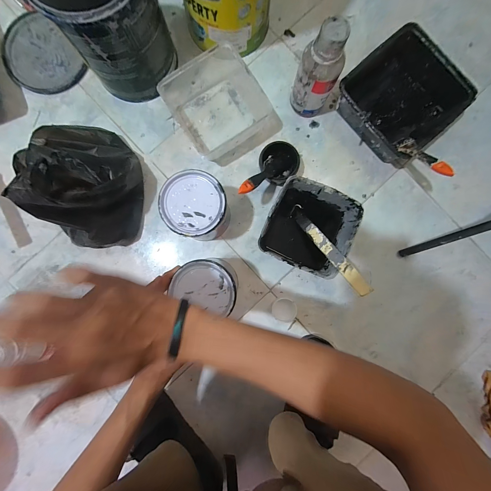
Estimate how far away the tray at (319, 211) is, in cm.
47.2
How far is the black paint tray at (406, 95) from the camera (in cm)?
48.6
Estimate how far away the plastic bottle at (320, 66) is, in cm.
43.6
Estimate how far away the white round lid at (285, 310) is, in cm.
49.1
